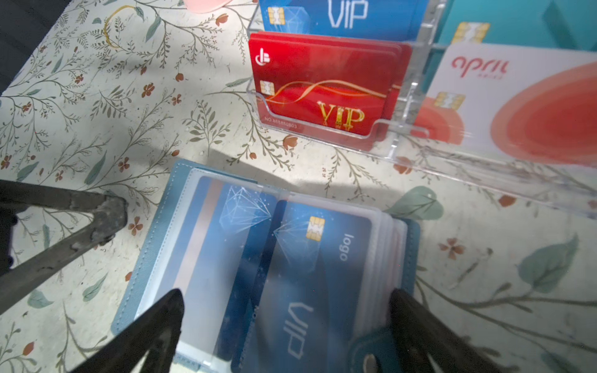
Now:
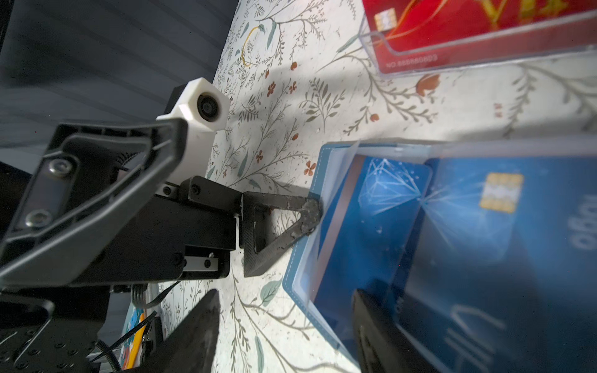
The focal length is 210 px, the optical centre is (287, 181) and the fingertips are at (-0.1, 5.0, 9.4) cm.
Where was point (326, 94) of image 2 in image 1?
[212, 120]
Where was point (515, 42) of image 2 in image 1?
[332, 136]
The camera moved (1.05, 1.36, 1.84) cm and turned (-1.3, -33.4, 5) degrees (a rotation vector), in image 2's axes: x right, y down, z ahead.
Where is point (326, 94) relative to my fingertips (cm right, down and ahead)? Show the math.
In image 1: (212, 120)
Lens distortion: small
With the camera's turn undone = (212, 120) rotated by (1.3, 33.4, -5) degrees = (333, 118)
Shift in y = 118 - 94 = 24 px
Pixels from centre = 118 - 181 = -63 px
Depth = (focal length · move down - pixels from centre · move ahead) / shift = (210 · 1.36 - (-63) · 1.84) / 24 = (285.6 - (-115.92)) / 24 = 401.52 / 24 = 16.7 cm
Right of the camera ≈ 3.1 cm
Down from the camera ≈ -6.6 cm
From the fingertips = (right, down, depth) - fingertips = (3.1, -6.6, 16.7) - (-0.1, 5.0, 9.4) = (3.2, -11.6, 7.3) cm
If I closed now, would that point be between the fingertips? no
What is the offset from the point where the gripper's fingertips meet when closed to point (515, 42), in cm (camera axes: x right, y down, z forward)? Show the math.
In image 1: (332, 136)
Lens distortion: small, but non-square pixels can throw off triangulation
Depth ≈ 8.2 cm
Right of the camera ≈ 8.9 cm
Down from the camera ≈ -5.1 cm
From the fingertips = (right, down, depth) - fingertips = (8.9, -5.1, 8.2) - (-0.1, 5.0, 9.4) = (9.0, -10.1, -1.2) cm
If I closed now, would that point be between the fingertips? no
